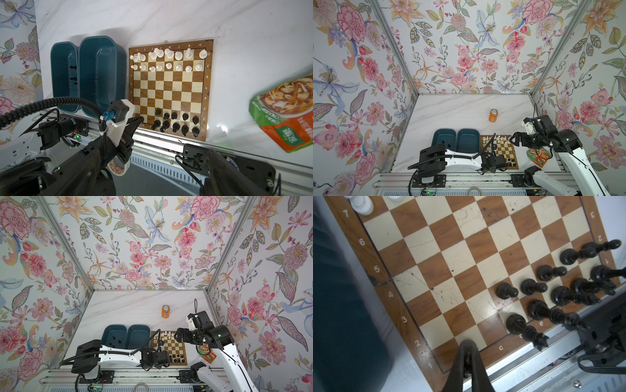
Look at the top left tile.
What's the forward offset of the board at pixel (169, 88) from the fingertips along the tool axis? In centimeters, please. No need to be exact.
The gripper's remaining advance to be level with the board at pixel (169, 88) is 22 cm.
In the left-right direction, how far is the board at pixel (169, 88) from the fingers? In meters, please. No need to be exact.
With respect to the gripper tips, the lateral displacement of the board at pixel (169, 88) is 0.05 m to the right.
